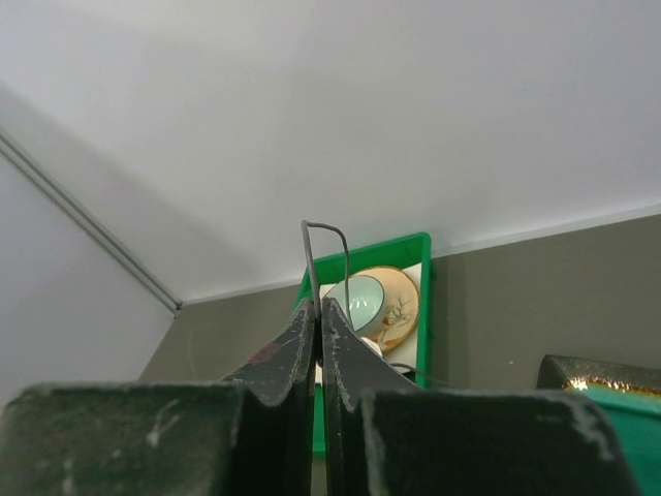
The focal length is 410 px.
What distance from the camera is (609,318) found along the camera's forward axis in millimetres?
503

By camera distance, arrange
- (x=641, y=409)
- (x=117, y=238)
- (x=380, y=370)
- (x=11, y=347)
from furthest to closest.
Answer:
(x=117, y=238), (x=11, y=347), (x=641, y=409), (x=380, y=370)

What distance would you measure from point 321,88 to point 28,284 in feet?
2.354

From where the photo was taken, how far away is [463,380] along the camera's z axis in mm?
537

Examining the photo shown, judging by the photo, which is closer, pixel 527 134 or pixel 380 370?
pixel 380 370

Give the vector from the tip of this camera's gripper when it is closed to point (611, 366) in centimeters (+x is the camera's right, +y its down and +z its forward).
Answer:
(31.1, 10.5, 28.7)

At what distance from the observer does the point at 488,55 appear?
0.526 meters

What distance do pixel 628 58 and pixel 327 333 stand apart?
58.8cm

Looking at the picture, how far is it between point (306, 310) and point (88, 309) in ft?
3.178

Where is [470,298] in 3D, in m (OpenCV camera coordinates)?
(0.218, 0.073, 0.630)

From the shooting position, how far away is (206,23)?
0.584 meters

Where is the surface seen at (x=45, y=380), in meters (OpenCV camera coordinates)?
(-0.581, 0.264, 0.817)

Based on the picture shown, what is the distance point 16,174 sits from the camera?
0.843 m

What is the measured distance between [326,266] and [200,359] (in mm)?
338

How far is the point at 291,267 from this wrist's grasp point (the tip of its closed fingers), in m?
0.755

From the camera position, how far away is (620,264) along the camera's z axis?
55.0 cm

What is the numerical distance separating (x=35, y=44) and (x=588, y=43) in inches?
33.12

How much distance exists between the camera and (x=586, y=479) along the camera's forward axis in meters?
0.030

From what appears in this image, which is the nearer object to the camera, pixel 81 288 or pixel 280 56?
pixel 280 56

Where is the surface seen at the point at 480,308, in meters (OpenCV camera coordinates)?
(0.226, 0.086, 0.607)

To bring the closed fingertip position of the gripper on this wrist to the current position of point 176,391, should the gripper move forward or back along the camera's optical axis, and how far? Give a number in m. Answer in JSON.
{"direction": "back", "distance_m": 0.115}

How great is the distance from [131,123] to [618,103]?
2.540ft

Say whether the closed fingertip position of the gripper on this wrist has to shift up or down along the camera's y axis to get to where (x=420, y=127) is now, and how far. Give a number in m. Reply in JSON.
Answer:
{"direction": "up", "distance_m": 0.208}

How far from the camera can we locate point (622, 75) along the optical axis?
1.654 ft

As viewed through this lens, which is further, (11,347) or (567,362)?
(11,347)

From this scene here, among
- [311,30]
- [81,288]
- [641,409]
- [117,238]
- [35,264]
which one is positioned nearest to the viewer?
[641,409]

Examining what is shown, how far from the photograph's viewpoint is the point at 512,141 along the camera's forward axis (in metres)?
0.592
